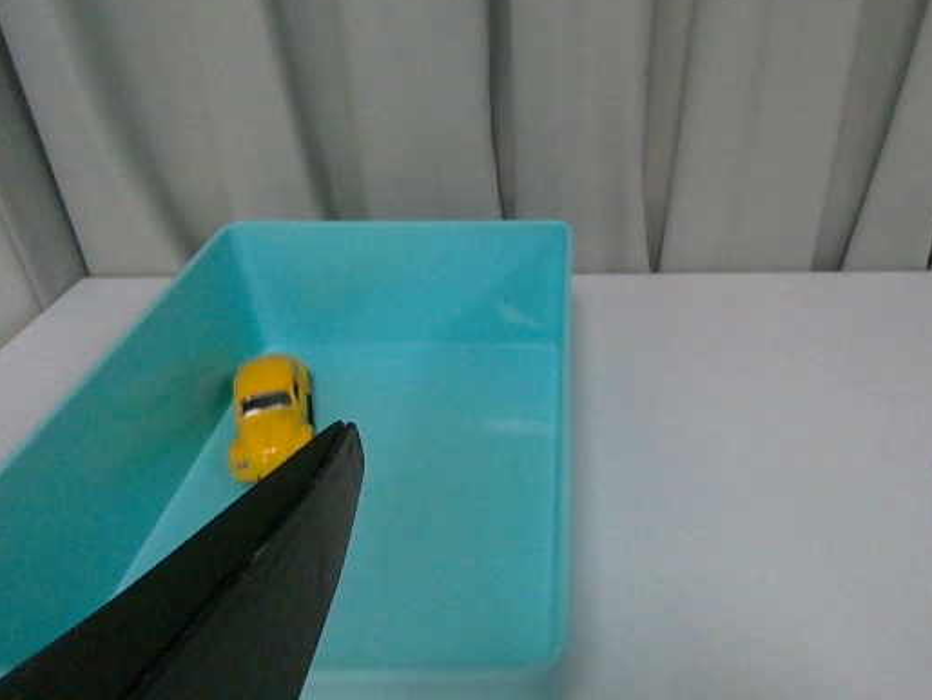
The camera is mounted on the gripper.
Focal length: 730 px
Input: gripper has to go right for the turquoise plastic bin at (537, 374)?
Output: nope
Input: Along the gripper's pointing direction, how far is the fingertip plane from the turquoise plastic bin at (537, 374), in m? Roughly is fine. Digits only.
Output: 0.33
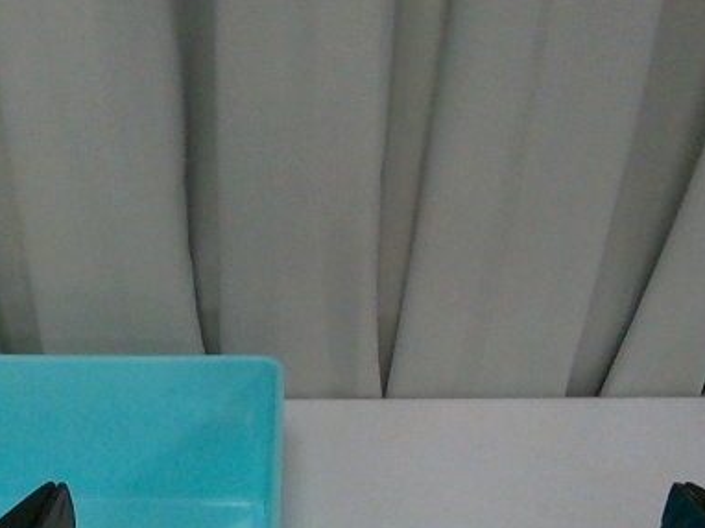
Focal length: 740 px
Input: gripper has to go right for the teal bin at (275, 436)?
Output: nope
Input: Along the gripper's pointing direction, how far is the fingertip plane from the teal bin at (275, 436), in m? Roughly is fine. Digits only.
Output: 0.20
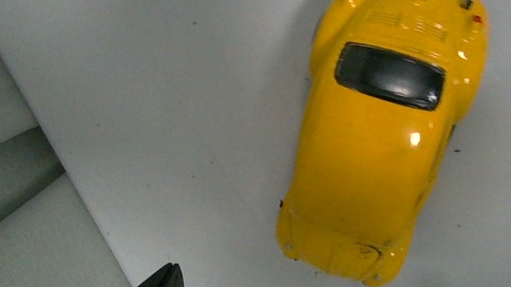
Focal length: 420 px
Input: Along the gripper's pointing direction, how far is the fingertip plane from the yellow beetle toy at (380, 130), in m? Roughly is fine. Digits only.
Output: 0.02
